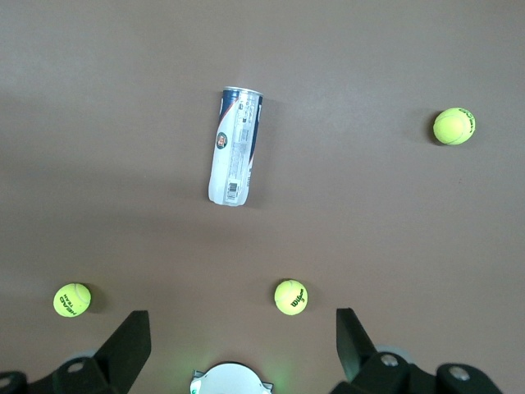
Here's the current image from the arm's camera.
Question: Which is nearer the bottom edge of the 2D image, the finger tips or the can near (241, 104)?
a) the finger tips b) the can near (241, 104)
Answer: a

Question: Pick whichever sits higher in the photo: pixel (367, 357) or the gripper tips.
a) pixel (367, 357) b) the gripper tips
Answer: b

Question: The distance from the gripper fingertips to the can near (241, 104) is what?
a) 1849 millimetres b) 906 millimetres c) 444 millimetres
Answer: c

